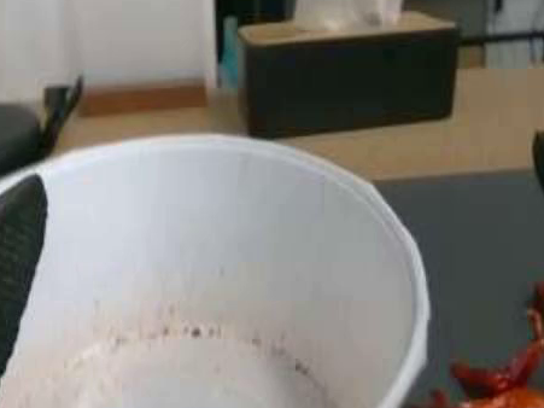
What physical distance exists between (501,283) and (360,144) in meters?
0.216

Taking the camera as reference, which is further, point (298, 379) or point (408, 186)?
point (408, 186)

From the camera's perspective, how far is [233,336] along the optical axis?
14.39 inches

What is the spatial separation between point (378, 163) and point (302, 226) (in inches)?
9.97

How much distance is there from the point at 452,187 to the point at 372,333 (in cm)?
27.1

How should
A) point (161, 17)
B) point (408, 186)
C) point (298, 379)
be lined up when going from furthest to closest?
point (161, 17) → point (408, 186) → point (298, 379)

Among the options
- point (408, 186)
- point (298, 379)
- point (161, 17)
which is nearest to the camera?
point (298, 379)

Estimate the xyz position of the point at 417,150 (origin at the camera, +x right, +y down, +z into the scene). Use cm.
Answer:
(14.7, -4.2, 60.7)

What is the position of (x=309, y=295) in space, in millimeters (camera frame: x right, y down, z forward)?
(21, 38, 341)

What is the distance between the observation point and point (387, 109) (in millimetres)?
648

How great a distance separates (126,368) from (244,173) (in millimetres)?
111

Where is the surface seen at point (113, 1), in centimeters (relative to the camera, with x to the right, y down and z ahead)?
(-19.7, -18.9, 71.2)

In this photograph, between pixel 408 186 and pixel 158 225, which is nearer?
pixel 158 225

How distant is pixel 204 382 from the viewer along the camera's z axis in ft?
1.132

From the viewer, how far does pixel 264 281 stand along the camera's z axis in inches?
14.13

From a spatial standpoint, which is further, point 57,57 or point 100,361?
point 57,57

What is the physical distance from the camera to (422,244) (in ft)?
1.526

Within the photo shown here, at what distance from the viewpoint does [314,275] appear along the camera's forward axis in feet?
1.110

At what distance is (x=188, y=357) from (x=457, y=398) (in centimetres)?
15.4

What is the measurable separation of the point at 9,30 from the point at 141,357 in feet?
1.688

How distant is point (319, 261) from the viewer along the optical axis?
13.23 inches

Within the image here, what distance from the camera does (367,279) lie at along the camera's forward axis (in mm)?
307

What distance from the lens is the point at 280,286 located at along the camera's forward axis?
353mm
